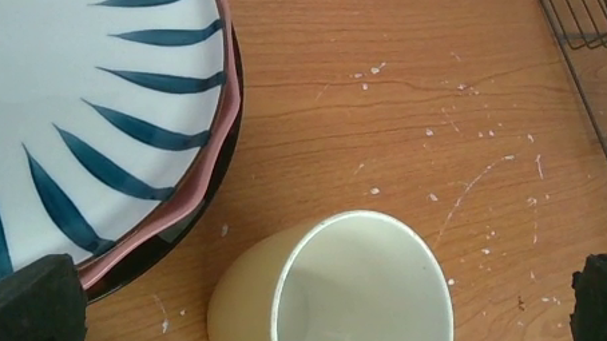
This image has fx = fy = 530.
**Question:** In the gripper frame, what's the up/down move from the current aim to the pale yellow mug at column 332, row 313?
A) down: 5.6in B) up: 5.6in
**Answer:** A)

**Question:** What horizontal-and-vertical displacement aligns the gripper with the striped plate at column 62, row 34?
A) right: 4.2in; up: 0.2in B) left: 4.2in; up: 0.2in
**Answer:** B)

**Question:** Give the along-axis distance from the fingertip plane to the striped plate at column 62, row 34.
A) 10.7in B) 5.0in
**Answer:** B)

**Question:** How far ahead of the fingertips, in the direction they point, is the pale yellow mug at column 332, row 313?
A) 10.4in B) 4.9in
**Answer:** B)

